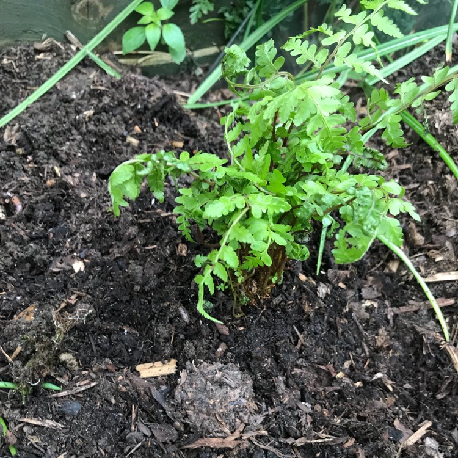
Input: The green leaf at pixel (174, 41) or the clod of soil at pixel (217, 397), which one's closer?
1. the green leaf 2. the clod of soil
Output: 2
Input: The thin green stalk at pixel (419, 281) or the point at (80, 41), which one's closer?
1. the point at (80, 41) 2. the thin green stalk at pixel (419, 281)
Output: 2
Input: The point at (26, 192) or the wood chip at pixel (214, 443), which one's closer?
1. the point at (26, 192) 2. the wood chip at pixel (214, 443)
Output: 2
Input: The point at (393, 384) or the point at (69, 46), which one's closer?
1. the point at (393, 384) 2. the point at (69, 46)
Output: 1
